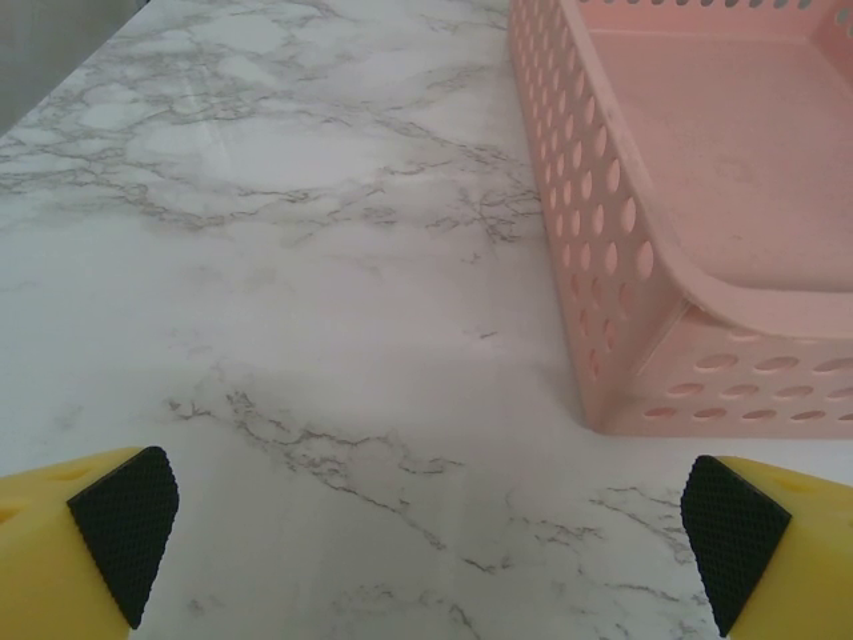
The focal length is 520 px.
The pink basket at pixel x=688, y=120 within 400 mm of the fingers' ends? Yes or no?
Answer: Yes
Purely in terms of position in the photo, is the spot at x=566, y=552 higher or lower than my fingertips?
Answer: Lower
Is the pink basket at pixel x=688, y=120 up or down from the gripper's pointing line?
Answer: Up
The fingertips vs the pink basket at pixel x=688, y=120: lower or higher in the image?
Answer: Lower
